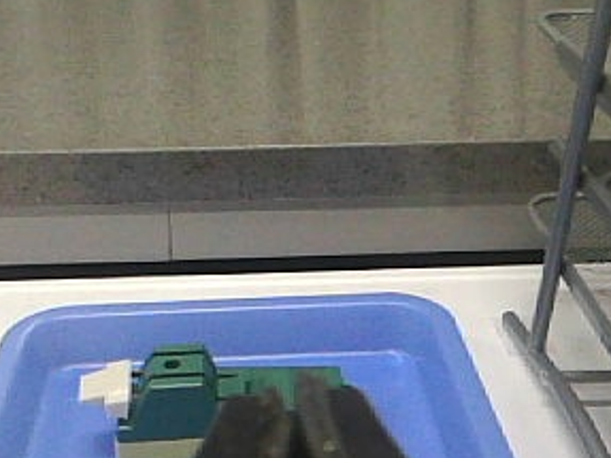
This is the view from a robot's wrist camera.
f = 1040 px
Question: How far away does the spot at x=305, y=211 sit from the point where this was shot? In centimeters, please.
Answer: 72.3 centimeters from the camera.

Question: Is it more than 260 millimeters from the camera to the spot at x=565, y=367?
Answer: Yes

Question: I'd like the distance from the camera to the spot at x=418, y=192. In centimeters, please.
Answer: The depth is 71.9 centimeters.

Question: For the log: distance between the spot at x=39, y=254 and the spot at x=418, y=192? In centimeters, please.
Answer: About 26.7 centimeters apart.

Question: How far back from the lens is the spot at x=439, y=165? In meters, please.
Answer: Estimated at 0.709 meters.

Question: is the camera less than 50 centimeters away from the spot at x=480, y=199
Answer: No

